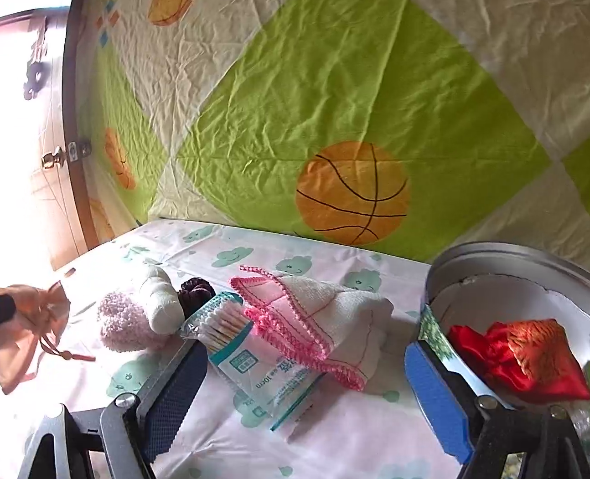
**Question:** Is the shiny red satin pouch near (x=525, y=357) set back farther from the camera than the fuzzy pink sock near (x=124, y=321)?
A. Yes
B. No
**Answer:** B

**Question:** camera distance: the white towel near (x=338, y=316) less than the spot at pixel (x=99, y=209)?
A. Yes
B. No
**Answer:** A

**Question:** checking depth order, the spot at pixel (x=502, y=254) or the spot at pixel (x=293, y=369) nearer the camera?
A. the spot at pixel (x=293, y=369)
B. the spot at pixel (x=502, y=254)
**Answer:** A

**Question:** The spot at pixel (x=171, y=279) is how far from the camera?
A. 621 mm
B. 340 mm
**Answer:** B

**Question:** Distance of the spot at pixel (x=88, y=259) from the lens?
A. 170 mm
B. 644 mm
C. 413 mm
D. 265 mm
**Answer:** C

